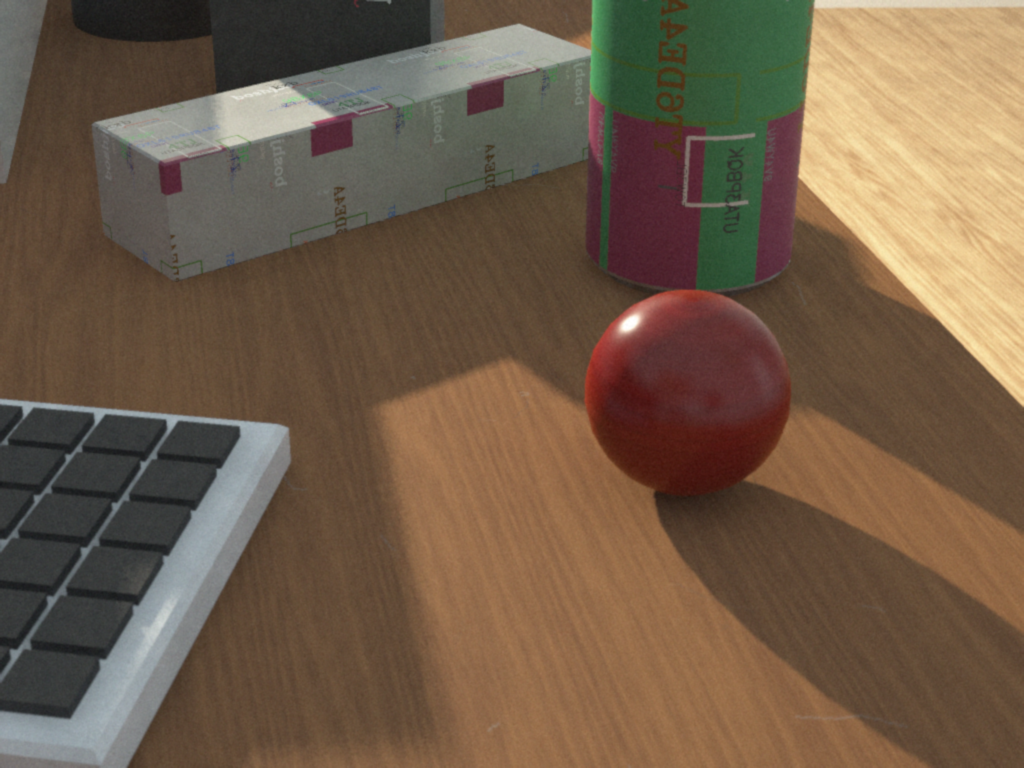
Question: What distance is the ball at [688, 392] from the camera at? Answer in a sentence.
Answer: By my estimate, the ball at [688, 392] is 40.7 cm from the camera.

Question: how about the box at [339, 148], is it farther than 30 cm from the camera
Write 1 for yes and 0 for no.
Answer: 1

Question: what depth is the spot at [825, 177] at
Answer in a sentence.
Answer: Relative to the camera, the spot at [825, 177] sits at a depth of 280.5 cm.

Question: Tell me the distance between the camera and the spot at [222, 84]. Answer in a sentence.
Answer: The camera's distance to the spot at [222, 84] comes out to 64.6 cm.

Question: Which would the camera see as farther away: the spot at [995, 39] or the spot at [617, 645]? Answer in a sentence.
Answer: Of the spot at [995, 39] and the spot at [617, 645], the one with the larger depth is the spot at [995, 39].

Question: The box at [339, 148] from the ball at [688, 392], distance? Answer in a sentence.
Answer: Going straight from the box at [339, 148] to the ball at [688, 392] covers 20.2 cm.

